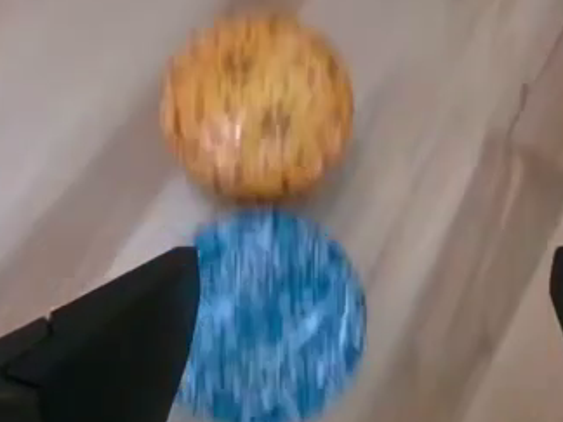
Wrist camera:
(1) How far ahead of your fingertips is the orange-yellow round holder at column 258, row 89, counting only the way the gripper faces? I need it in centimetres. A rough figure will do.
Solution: Roughly 6cm.
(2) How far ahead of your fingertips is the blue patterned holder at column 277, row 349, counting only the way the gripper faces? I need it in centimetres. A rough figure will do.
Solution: Roughly 2cm.
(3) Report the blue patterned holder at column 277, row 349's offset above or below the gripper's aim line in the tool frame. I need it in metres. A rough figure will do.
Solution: 0.03m down.
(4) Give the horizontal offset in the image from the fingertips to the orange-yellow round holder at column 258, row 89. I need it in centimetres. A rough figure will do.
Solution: 3cm left.
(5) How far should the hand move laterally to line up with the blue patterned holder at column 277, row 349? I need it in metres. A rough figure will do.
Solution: 0.02m left.
